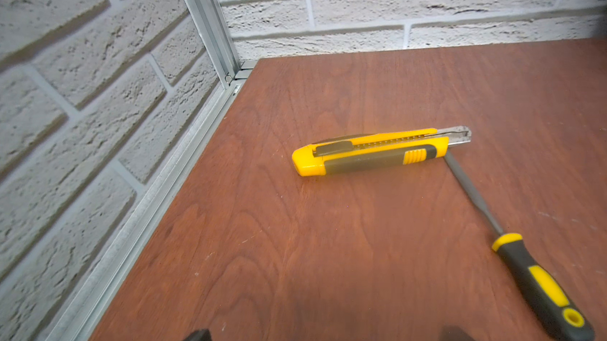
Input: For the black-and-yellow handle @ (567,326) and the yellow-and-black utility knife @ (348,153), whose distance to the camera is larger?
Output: The yellow-and-black utility knife.
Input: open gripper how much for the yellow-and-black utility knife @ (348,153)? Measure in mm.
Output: 30 mm.
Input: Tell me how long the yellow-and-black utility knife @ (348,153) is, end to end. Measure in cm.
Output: 15.7 cm.
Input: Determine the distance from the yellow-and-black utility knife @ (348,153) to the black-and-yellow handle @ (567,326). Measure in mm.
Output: 167 mm.
